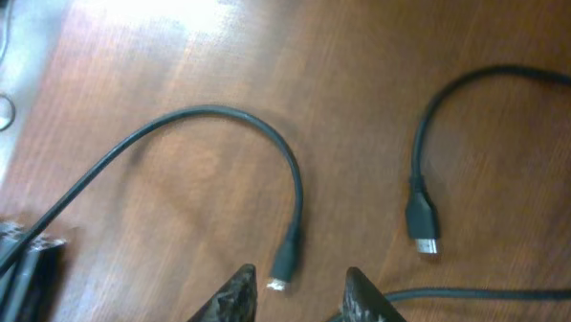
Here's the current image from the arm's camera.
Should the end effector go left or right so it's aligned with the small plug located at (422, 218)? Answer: Right.
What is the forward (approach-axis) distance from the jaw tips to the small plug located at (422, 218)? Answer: 0.108 m.
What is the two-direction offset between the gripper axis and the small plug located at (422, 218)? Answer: Right: 0.080 m; down: 0.052 m.
